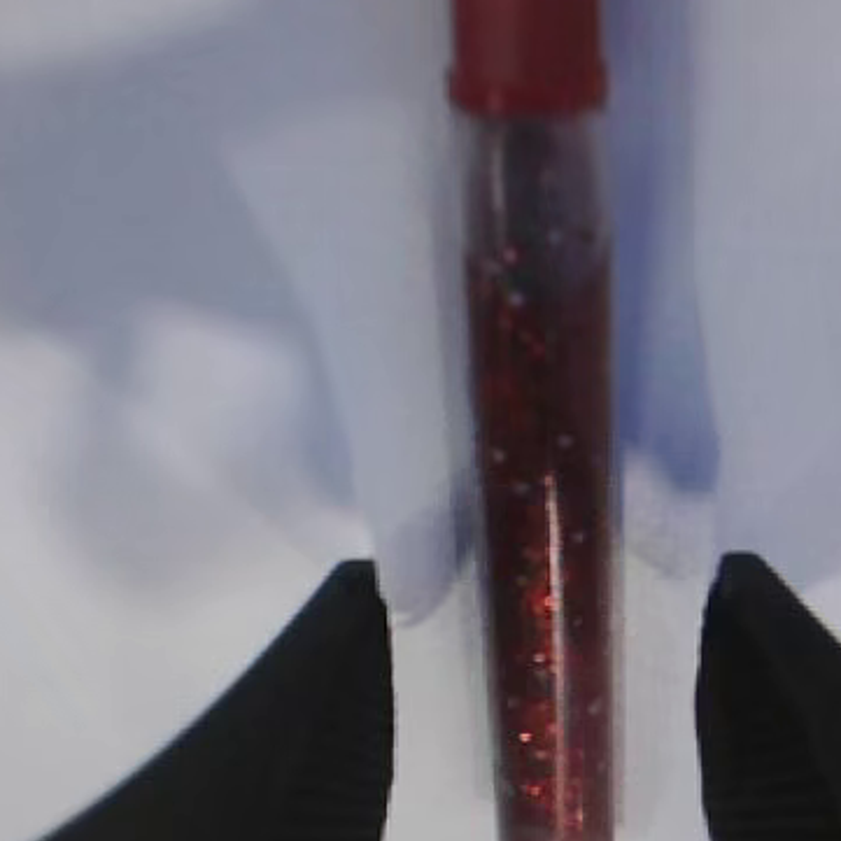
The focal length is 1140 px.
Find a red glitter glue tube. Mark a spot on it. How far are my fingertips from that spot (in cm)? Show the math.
Where the fingertips would meet: pixel (539, 590), depth ≈ 12.1 cm
Red glitter glue tube: pixel (539, 420), depth ≈ 10.8 cm
Ahead = object depth − fingertip depth = 10.8 − 12.1 = -1.3 cm
Right of the fingertips ≈ 0.0 cm
Down from the fingertips ≈ -1.9 cm
Distance = √(ahead² + right² + down²) = √((-1.3)² + 0.0² + (-1.9)²) = 2.3 cm
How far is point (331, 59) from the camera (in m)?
0.106
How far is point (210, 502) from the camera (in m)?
0.127
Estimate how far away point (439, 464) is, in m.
0.124
